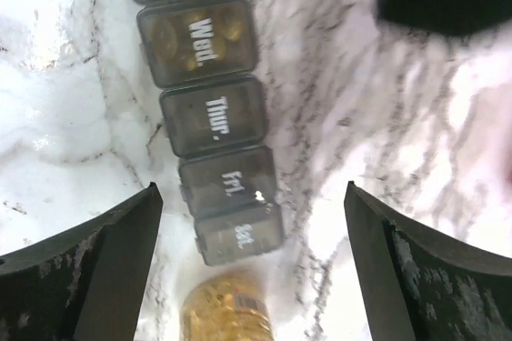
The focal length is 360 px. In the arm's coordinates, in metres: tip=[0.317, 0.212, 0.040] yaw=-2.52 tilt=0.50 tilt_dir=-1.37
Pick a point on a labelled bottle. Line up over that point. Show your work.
Labelled bottle: at (225, 329)
Where the gripper would land: (249, 191)
Gap right in the picture ≈ -0.014 m
Gap up in the picture ≈ -0.070 m
Picture right, in the arm's axes = (cos(yaw), sin(yaw)) = (cos(-2.52), sin(-2.52)) = (-0.813, -0.582)
Picture up, in the arm's axes = (-sin(yaw), cos(yaw)) = (0.582, -0.813)
Move = gap right × picture right + gap up × picture up = -0.014 × (-0.813, -0.582) + (-0.070) × (0.582, -0.813) = (-0.029, 0.065) m
Target = tip + move = (0.317, 0.212) + (-0.029, 0.065) = (0.288, 0.277) m
Distance to move = √((-0.029)² + 0.065²) = 0.071 m
Lined up already (within 0.02 m)? 0.071 ≥ 0.02, so no
